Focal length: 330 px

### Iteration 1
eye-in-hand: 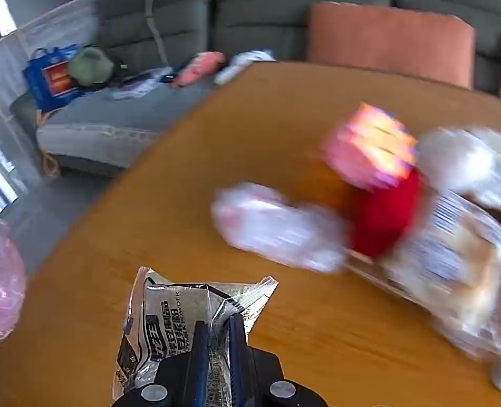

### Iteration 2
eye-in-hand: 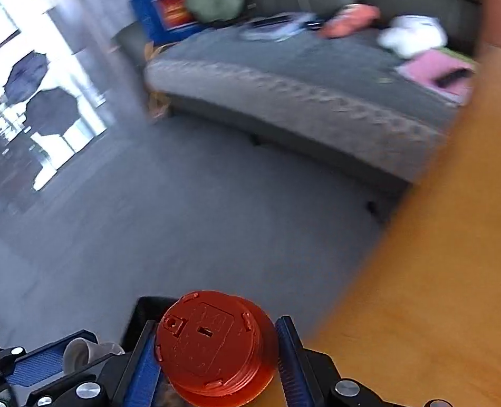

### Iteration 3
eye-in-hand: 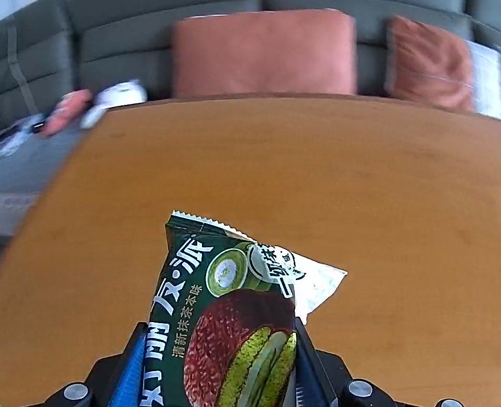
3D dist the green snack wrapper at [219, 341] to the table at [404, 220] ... 23 cm
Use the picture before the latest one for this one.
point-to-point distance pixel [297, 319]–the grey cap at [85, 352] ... 79 cm
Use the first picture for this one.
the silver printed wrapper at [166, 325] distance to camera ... 12 cm
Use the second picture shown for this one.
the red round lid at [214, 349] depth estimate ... 9 cm
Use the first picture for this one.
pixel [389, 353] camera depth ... 18 cm
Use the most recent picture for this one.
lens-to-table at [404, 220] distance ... 27 cm
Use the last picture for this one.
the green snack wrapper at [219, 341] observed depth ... 9 cm
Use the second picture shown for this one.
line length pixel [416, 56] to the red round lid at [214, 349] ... 99 cm
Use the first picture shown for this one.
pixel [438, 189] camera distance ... 22 cm
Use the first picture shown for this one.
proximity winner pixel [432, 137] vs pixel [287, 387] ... pixel [287, 387]
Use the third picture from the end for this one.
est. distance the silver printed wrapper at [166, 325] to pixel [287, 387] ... 7 cm
